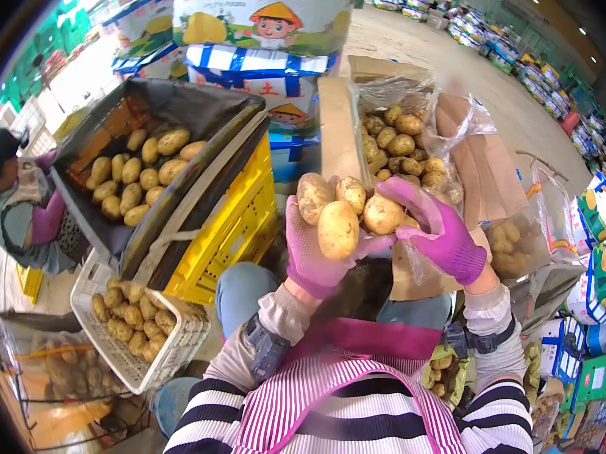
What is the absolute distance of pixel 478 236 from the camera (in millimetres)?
424

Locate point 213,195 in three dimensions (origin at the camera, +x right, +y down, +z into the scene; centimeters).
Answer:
(-16.1, -5.8, 39.7)

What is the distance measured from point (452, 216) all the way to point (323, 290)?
0.20 meters

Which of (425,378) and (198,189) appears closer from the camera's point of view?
(198,189)

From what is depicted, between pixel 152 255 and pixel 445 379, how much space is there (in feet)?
3.16

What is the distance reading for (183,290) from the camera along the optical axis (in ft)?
1.46

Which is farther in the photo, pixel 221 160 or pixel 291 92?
pixel 291 92

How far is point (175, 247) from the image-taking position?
363 millimetres

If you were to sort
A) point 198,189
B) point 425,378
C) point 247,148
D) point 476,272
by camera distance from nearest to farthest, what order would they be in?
1. point 476,272
2. point 198,189
3. point 247,148
4. point 425,378

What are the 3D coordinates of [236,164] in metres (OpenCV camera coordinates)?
(-0.126, -0.118, 0.419)

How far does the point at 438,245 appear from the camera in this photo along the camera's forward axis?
9.27 inches

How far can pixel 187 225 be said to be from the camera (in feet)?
1.18

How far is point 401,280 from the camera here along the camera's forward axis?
0.41 m

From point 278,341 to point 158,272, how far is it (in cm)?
23.9

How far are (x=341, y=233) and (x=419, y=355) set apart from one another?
0.39 metres

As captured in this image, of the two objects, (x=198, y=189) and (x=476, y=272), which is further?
(x=198, y=189)

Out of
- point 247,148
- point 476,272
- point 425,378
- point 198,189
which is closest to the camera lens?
point 476,272

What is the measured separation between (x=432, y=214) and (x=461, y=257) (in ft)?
0.20

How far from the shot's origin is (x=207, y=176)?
36.1cm

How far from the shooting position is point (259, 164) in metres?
0.54

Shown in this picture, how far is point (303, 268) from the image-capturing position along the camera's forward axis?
1.006 feet

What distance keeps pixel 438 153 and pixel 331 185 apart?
43.1 centimetres

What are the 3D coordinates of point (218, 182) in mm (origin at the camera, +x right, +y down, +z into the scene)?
(-152, -81, 394)
